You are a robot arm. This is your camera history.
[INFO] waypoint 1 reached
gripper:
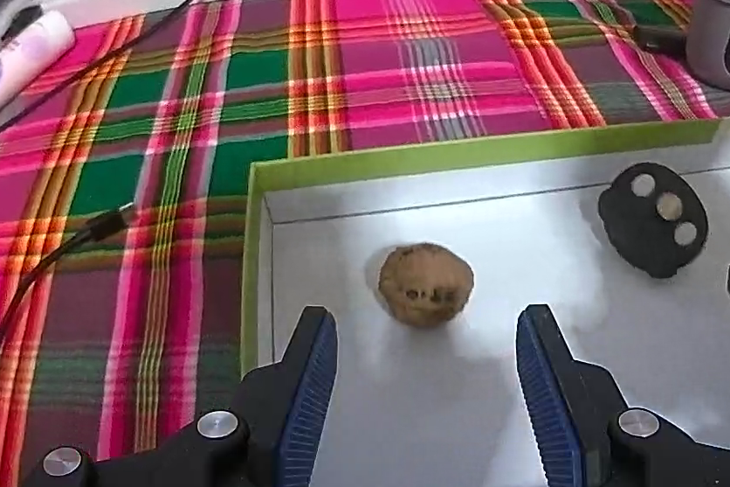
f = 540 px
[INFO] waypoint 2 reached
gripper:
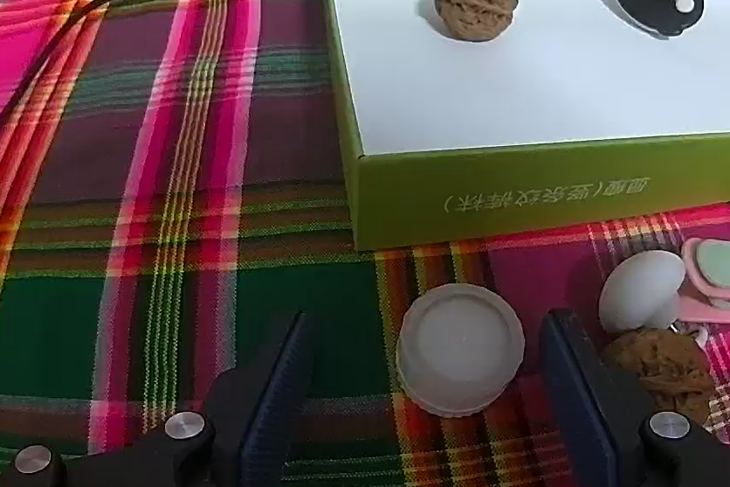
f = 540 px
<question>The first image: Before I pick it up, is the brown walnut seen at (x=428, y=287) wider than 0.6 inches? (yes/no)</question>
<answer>Yes.</answer>
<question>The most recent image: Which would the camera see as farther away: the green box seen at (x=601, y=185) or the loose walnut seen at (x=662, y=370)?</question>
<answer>The green box.</answer>
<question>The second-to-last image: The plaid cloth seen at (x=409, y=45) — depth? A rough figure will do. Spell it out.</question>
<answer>Twelve inches.</answer>
